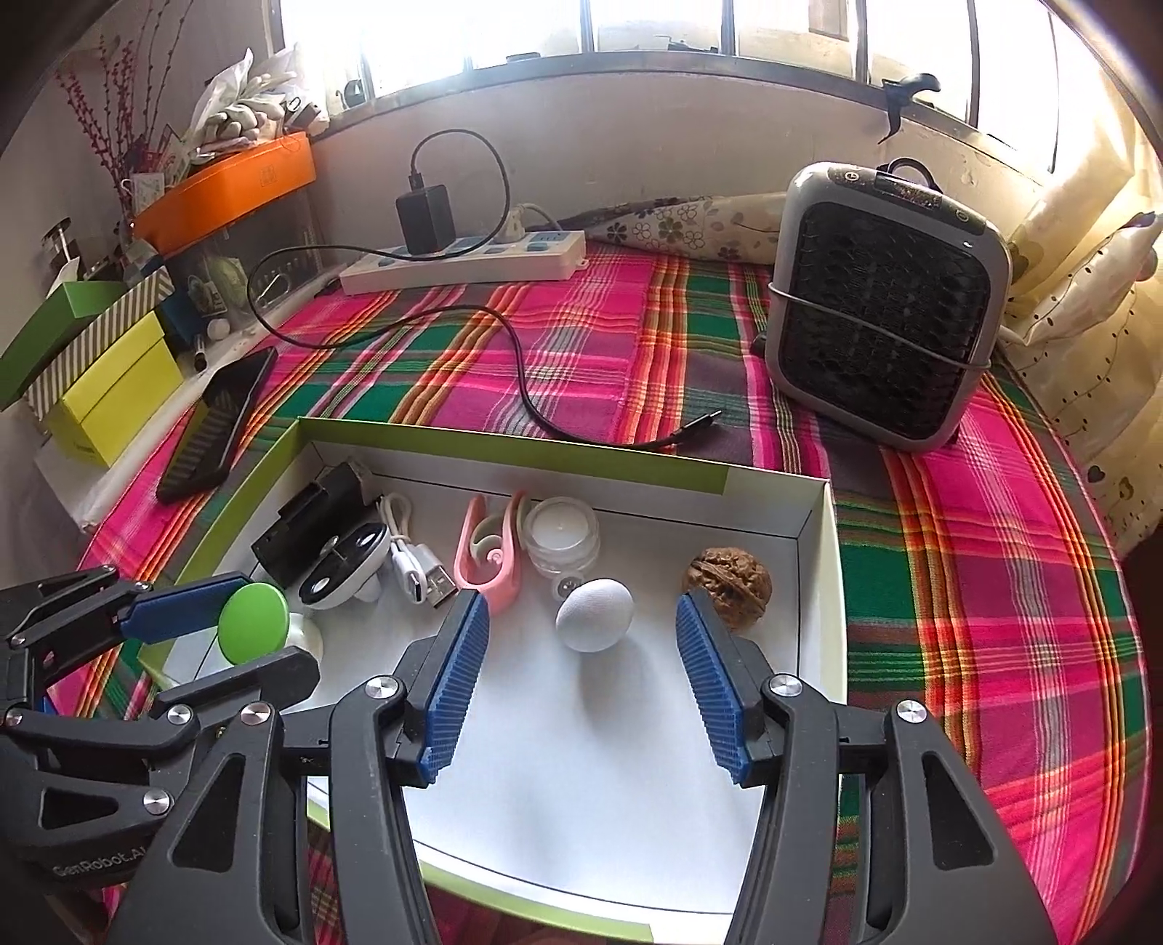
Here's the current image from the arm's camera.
1 centimetre of clearance, enough for the matte white egg?
[a] Yes [b] No
b
which is deeper the power strip or the matte white egg
[a] the matte white egg [b] the power strip
b
